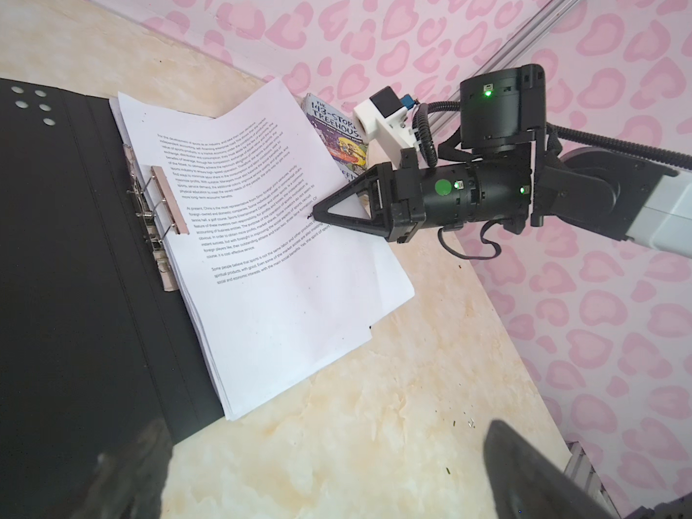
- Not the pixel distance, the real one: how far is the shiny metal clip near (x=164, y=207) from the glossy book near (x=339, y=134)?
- 14.2 in.
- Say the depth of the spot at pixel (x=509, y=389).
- 23.6 in.
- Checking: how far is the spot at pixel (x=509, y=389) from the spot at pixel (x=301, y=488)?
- 18.2 in.
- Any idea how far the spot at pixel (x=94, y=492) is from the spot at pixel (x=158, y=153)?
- 12.7 in.
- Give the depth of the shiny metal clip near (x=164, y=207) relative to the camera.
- 10.9 in.
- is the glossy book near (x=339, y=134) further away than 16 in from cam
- Yes.
